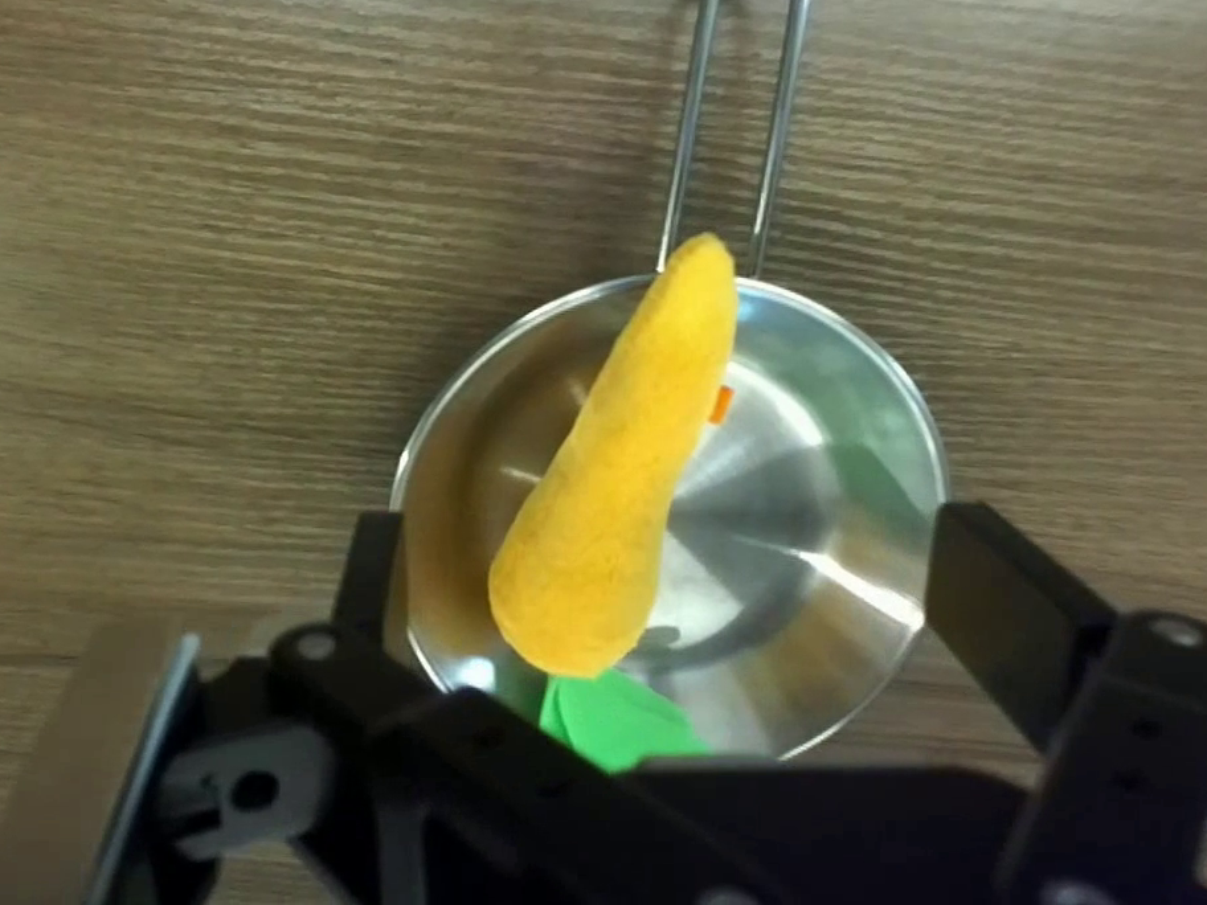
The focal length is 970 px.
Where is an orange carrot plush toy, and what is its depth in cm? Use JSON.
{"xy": [621, 475], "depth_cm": 20.5}
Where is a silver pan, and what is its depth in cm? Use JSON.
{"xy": [770, 507], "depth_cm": 25.6}
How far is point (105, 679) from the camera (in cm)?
10.6
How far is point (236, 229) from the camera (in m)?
0.240
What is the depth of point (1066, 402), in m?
0.254
